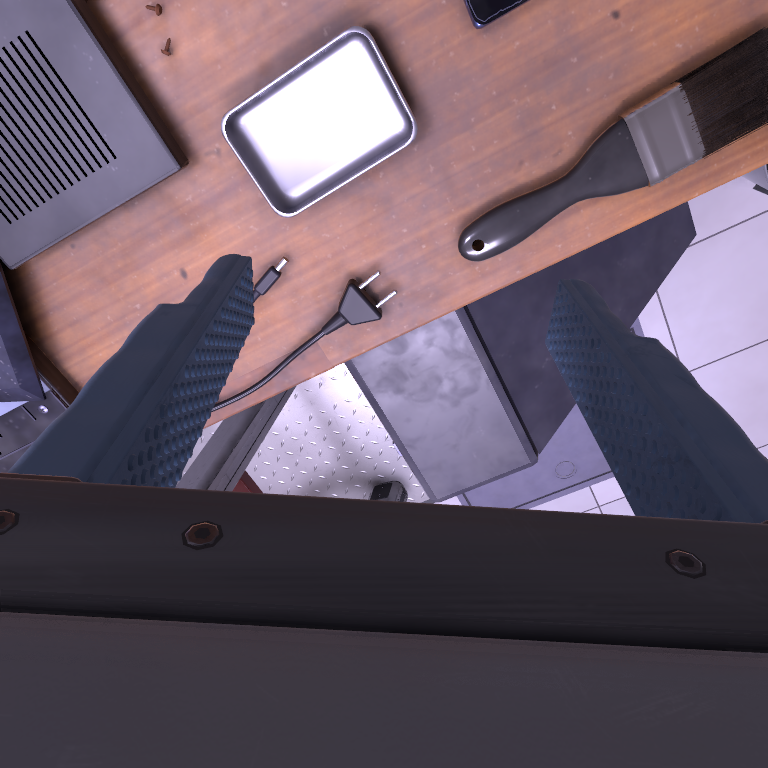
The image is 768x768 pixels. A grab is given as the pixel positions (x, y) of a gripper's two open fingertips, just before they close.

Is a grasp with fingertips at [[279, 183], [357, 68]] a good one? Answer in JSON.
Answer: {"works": false, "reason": "too_narrow"}

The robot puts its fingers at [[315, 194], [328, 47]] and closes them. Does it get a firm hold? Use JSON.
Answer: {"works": false, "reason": "too_narrow"}

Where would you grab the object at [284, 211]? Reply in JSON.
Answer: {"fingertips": [[281, 57], [357, 186]]}

